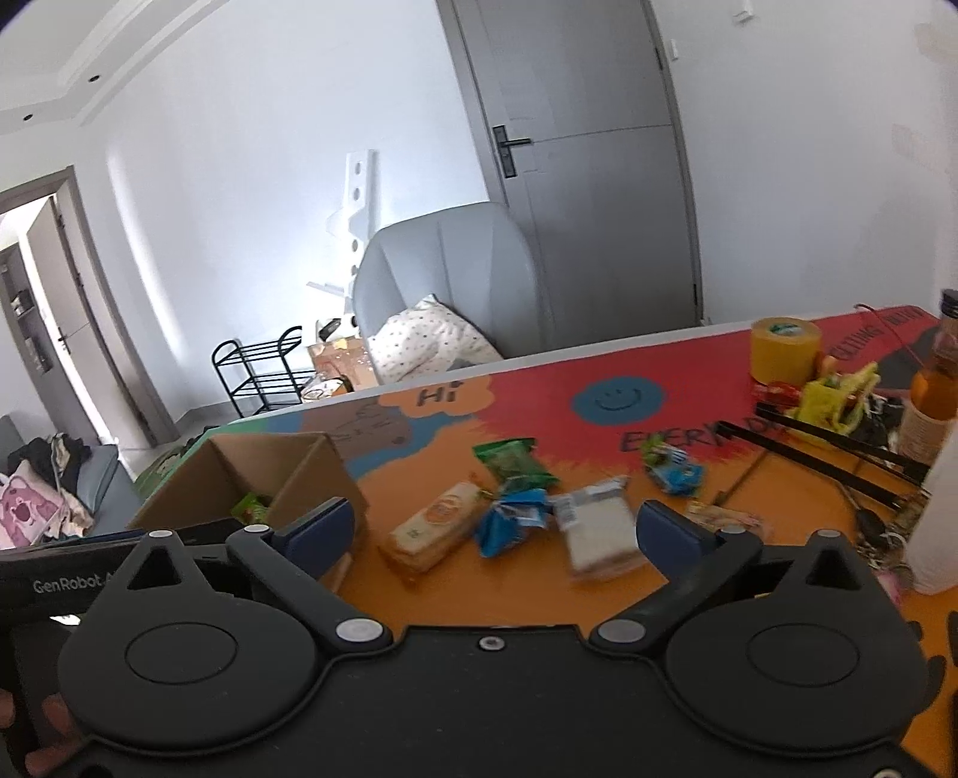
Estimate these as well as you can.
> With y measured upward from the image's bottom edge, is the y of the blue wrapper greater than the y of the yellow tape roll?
No
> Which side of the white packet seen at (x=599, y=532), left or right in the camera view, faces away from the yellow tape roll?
Left
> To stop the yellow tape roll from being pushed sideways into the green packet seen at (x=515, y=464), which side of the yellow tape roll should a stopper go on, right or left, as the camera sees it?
Left
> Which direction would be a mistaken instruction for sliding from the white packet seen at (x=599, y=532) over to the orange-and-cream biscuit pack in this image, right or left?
Right
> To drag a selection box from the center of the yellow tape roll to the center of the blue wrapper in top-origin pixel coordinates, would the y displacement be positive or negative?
Positive
